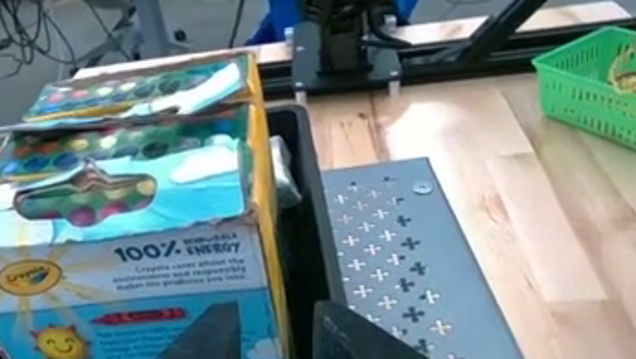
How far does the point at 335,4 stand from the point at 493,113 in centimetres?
20.2

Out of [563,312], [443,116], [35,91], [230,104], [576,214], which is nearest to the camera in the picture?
[230,104]

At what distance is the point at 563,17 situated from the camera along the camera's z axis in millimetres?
827

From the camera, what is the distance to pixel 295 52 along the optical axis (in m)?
0.773

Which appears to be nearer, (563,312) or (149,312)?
(149,312)

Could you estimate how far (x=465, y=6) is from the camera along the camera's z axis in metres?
3.081

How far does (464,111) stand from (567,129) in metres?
0.100

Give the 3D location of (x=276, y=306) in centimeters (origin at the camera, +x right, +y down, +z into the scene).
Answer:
(-1.0, 3.0, 13.8)

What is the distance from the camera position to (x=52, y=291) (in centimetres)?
12.8

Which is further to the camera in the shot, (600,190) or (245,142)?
(600,190)

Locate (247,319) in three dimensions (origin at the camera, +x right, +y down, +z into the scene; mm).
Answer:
(-17, 33, 137)

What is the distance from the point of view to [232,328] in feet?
0.296

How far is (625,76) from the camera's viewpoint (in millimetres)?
654

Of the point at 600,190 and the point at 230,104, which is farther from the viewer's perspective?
the point at 600,190

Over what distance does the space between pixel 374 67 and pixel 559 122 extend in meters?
0.208

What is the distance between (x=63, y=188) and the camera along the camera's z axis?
0.410 ft

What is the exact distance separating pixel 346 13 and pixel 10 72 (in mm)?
2944

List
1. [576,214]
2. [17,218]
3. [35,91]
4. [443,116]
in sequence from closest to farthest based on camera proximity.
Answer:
[17,218], [576,214], [443,116], [35,91]

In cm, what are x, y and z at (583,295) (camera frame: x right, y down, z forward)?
(18.1, 8.1, 43.6)

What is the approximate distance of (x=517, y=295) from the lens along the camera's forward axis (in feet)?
1.445

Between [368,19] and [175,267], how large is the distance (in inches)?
24.89

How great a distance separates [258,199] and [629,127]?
20.66 inches

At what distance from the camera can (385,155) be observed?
1.992 feet
